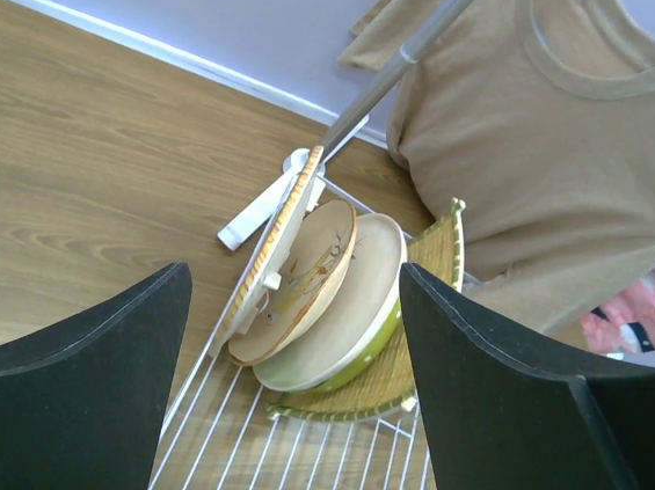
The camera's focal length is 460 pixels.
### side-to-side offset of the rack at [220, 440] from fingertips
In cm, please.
Roughly 8.8 centimeters to the left for the rack at [220, 440].

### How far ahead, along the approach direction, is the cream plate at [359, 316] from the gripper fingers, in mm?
Around 107 millimeters forward.

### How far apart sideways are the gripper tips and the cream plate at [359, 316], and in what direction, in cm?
From here, 4.8 centimeters to the right.

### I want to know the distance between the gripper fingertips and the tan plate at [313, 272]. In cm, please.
30.8 centimeters in a straight line.

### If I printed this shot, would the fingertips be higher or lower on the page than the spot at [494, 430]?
In the shot, the fingertips appear higher than the spot at [494, 430].

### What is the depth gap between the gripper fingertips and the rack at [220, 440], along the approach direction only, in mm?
Approximately 40 millimeters.

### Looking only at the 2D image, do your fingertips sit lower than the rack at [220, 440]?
No.

